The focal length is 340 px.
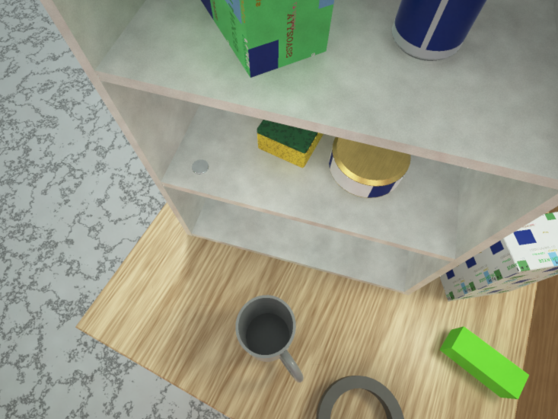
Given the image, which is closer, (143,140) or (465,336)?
(143,140)

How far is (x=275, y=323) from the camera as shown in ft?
1.547

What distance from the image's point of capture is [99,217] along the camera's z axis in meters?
1.410

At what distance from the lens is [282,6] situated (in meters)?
0.207

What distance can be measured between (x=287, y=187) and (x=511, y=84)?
0.221 metres

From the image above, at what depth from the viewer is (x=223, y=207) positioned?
21.36 inches

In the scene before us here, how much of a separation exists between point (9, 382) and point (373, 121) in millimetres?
1468

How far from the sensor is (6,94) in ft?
5.549

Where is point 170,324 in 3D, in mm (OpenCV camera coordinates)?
(-149, 159, 474)

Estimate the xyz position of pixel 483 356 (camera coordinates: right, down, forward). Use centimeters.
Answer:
(25.8, 18.6, 42.5)

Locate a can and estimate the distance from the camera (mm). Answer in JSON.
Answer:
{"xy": [366, 167], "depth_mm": 353}

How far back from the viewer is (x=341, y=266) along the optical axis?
1.648 feet

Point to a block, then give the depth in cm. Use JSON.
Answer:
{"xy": [484, 363], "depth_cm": 42.1}

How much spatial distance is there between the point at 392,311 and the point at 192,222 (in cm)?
31.9

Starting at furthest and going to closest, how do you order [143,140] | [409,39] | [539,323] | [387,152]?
[539,323] > [387,152] > [143,140] > [409,39]

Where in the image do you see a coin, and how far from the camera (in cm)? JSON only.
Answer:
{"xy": [200, 167], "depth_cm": 39.0}

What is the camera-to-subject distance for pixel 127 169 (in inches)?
59.52

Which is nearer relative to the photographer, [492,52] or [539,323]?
[492,52]

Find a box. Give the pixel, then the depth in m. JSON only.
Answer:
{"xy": [522, 257], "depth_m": 0.352}

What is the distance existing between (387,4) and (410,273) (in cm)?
34.0

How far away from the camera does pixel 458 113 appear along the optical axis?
232 mm
